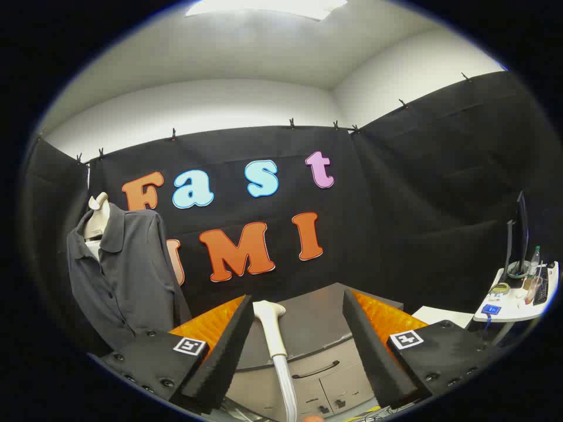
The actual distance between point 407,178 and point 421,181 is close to 13.9 centimetres.
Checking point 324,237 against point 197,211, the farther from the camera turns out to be point 324,237.
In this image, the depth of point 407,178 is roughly 125.2 centimetres.
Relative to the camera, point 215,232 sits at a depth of 102.8 centimetres.
